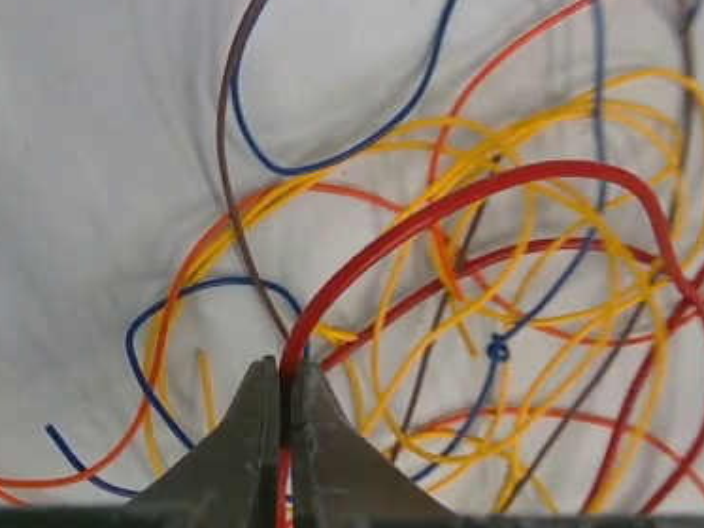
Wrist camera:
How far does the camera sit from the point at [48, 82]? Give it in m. 0.173m
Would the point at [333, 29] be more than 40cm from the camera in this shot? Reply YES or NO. NO
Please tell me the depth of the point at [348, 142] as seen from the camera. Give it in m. 0.192m
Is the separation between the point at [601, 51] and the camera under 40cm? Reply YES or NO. YES
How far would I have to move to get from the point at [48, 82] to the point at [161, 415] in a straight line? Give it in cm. 8.7cm
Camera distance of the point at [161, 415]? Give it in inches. 7.3in
